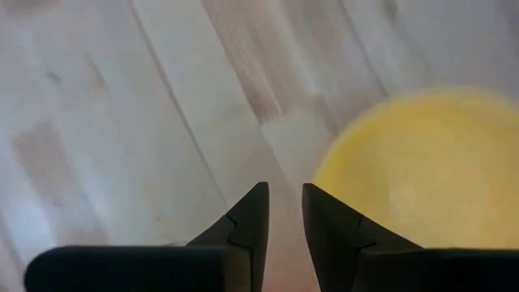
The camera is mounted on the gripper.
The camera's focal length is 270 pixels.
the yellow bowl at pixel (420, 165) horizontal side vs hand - right
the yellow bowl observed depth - 15.9 cm
